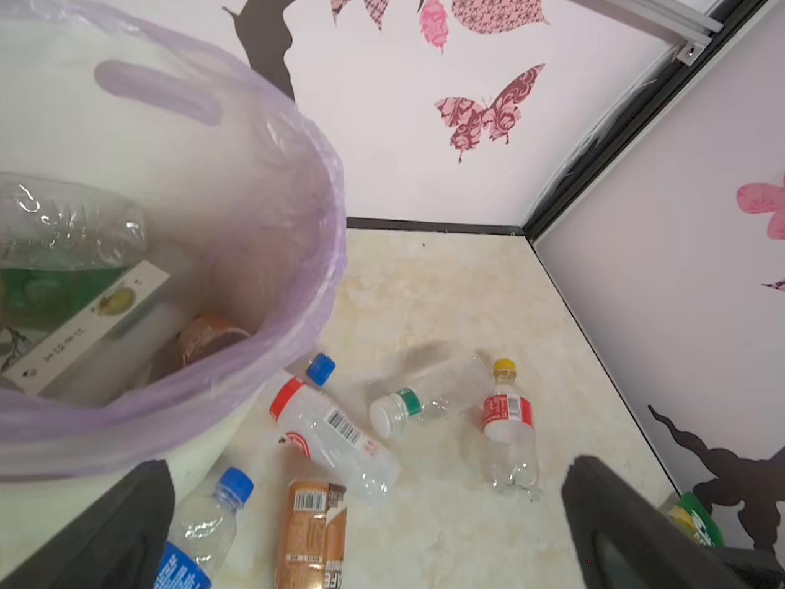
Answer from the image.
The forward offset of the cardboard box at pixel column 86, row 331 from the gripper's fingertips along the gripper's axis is 7.8 in.
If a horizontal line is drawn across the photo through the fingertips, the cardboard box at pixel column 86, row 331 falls above it.
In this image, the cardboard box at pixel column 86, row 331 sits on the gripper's left.
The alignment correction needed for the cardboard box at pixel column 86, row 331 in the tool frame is 8.3 in to the left and 4.2 in down.
